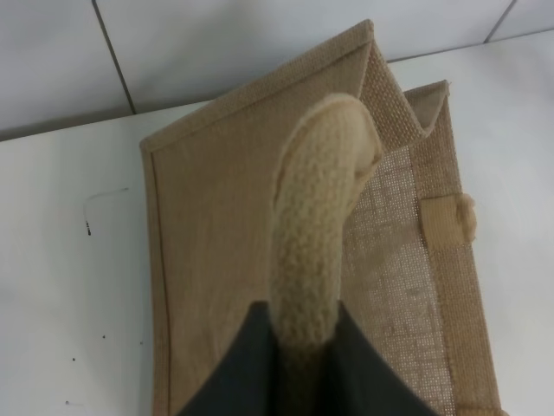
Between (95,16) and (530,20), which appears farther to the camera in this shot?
(530,20)

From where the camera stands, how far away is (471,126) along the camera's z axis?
0.578m

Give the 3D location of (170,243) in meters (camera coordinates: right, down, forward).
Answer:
(-0.093, 0.035, 0.469)

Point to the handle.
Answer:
(316, 243)

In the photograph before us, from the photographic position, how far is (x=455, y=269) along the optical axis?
0.447 meters

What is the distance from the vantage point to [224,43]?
0.488 m

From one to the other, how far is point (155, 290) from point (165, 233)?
0.056 meters

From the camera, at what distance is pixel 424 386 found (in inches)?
17.04

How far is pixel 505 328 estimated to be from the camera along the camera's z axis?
52.0cm

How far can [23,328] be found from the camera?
48.2cm

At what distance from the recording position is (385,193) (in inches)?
18.44

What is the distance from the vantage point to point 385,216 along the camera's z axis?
0.464 meters

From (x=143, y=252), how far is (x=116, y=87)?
0.533ft

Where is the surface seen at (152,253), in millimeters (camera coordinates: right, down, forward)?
(-114, 45, 492)

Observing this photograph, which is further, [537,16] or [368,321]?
[537,16]

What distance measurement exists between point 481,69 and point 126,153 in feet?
1.319

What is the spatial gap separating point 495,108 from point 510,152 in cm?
5.2
